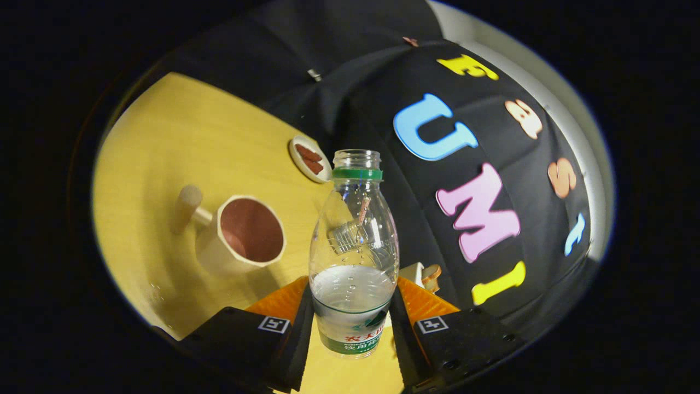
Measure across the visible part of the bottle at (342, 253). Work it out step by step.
Real size ≈ 5.4 cm
Edge pixels: (310, 252), (398, 255)
Apparent size = √((398 − 310)² + (255 − 252)²) = 88 px
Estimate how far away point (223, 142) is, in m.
0.337
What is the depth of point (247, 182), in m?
0.344
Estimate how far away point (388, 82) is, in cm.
68.9
